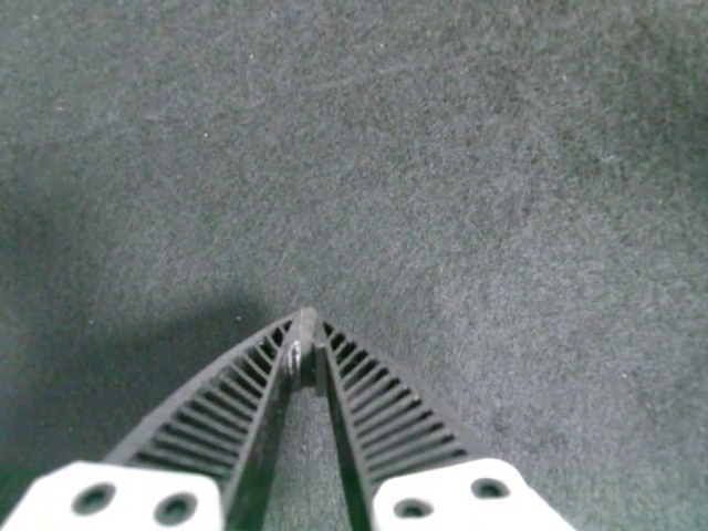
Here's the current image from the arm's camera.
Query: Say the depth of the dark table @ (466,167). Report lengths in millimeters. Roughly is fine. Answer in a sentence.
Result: The camera is 162 millimetres from the dark table @ (466,167).
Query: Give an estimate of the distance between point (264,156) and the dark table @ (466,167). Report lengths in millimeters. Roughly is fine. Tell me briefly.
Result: About 67 millimetres.
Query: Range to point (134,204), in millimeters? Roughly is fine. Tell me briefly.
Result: 171 millimetres from the camera.
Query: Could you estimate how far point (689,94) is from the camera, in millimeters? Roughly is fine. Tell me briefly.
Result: 160 millimetres.
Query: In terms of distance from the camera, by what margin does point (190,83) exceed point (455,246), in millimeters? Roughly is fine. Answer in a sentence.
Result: Point (190,83) sits 24 millimetres further back.
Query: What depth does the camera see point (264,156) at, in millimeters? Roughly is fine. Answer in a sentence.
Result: It's about 170 millimetres away.
